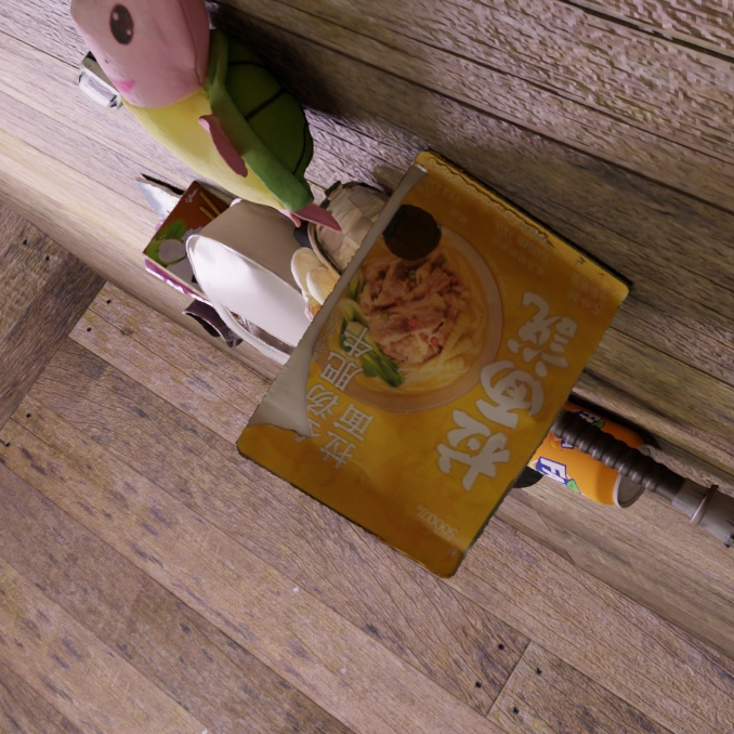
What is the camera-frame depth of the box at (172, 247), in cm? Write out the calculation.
Edge pixels: (194, 181), (194, 299)
True span across the line of sight ≈ 15.2 cm
Span in the image = 299 - 181 = 118 px
Focal length ≈ 990 px
Distance = focal length * true span / span in the image = 990 * 15.2 / 118 = 127.5 cm
